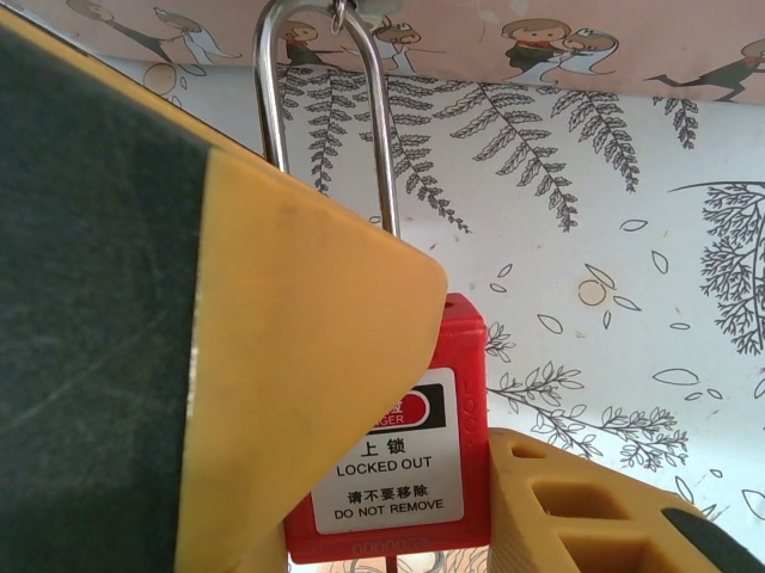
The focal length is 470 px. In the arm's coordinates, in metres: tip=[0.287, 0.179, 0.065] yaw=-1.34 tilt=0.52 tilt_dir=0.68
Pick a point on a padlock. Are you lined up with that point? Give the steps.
Padlock: pixel (389, 478)
Where the gripper would land: (386, 456)
Error right in the image ≈ 0.005 m
Error up in the image ≈ 0.003 m
Image right, in the arm's axes = (cos(yaw), sin(yaw)) = (cos(-1.34), sin(-1.34)) = (0.229, -0.973)
Image up, in the arm's axes = (-sin(yaw), cos(yaw)) = (0.973, 0.229)
Move = error right × image right + error up × image up = 0.005 × (0.229, -0.973) + 0.003 × (0.973, 0.229) = (0.004, -0.004) m
Goal = tip + move = (0.287, 0.179) + (0.004, -0.004) = (0.291, 0.175) m
Distance to move = √(0.004² + (-0.004)²) = 0.006 m
Lined up (within 0.02 m)? 0.006 < 0.02, so yes
